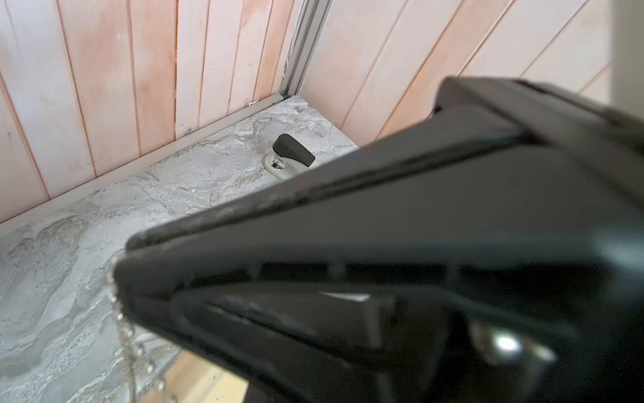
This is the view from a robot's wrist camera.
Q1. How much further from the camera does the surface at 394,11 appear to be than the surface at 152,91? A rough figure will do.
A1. Roughly 13 centimetres.

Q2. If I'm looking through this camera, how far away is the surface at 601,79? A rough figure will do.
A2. Roughly 48 centimetres.

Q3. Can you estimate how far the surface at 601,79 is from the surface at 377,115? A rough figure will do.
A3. Roughly 30 centimetres.

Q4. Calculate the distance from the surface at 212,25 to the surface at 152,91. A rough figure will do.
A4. Roughly 12 centimetres.

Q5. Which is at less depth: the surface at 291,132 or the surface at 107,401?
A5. The surface at 107,401.

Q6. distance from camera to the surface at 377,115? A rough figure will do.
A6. Roughly 65 centimetres.

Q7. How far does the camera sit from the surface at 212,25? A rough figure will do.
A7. Roughly 44 centimetres.

